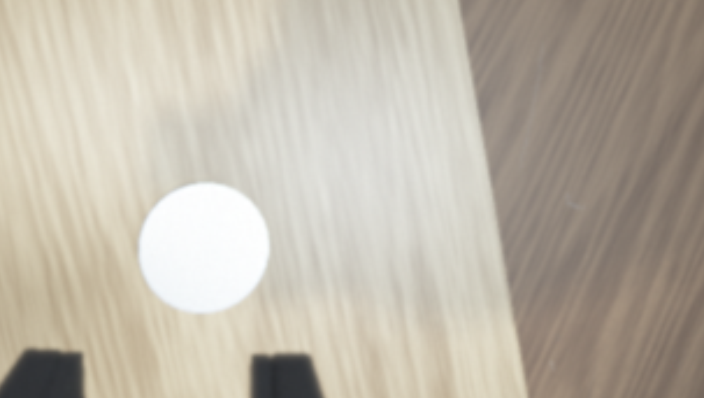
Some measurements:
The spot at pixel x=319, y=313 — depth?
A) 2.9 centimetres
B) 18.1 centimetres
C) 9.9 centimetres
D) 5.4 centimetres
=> B)
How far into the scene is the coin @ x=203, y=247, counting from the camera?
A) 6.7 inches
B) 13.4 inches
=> A)
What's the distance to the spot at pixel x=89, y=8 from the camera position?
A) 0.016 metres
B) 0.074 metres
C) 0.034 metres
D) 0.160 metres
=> D)
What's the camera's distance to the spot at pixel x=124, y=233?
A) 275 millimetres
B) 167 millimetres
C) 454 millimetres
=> B)
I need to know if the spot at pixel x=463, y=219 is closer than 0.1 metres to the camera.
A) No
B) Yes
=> A)
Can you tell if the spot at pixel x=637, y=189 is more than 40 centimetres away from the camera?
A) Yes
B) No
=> B)
